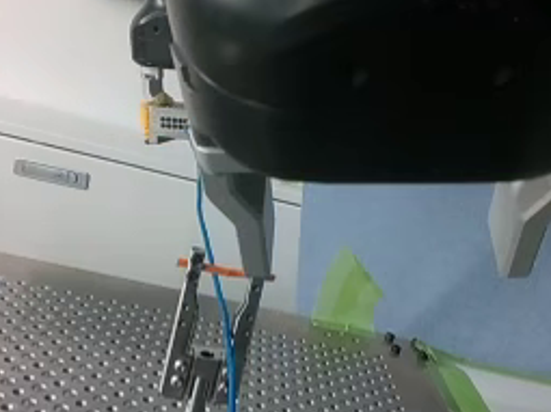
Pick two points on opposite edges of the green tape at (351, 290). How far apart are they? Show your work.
Real size ≈ 6.5 cm
Edge pixels: (323, 285), (378, 298)
Apparent size = √((378 - 323)² + (298 - 285)²) = 57 px
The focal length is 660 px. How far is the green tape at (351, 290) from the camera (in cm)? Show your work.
Depth = focal length · real size / apparent size = 660 · 6.5 / 57 = 75.3 cm
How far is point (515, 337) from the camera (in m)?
0.897
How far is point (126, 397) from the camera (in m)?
0.458
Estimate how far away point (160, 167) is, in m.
1.116
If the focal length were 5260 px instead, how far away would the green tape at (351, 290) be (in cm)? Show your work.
Depth = focal length · real size / apparent size = 5260 · 6.5 / 57 = 599.8 cm
